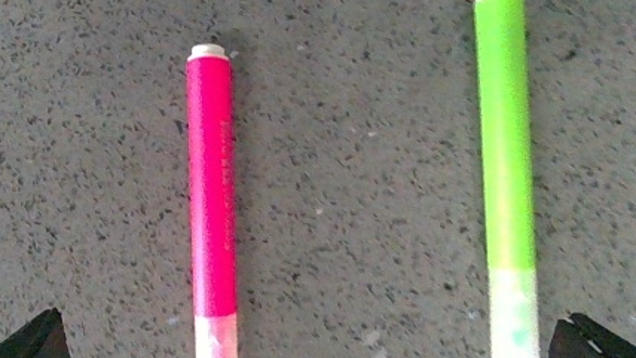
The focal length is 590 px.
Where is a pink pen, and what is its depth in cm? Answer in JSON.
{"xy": [208, 64], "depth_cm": 20.8}
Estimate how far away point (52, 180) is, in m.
0.23
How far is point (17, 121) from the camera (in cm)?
23.4
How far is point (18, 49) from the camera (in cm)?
23.4
